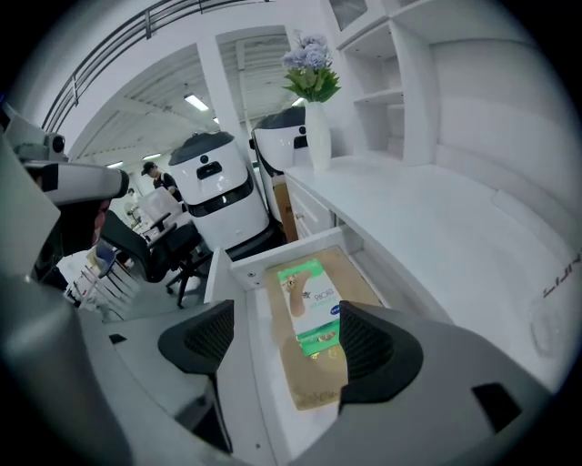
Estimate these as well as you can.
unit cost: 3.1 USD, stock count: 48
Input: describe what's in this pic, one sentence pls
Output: A wrist camera view shows a gripper over an open white drawer holding a green and white packet, beside a white desk with a vase of flowers, with office chairs and a person in the background.
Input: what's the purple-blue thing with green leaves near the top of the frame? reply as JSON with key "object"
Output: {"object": "flowers"}
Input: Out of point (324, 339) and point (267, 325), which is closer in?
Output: Point (324, 339).
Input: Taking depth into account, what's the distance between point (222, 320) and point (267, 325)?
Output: 18.3 cm.
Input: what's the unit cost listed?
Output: 3.1 USD
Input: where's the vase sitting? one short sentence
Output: The vase is on the white desktop, next to the upright shelving.
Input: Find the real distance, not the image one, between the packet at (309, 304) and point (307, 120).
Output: 46.0 cm.
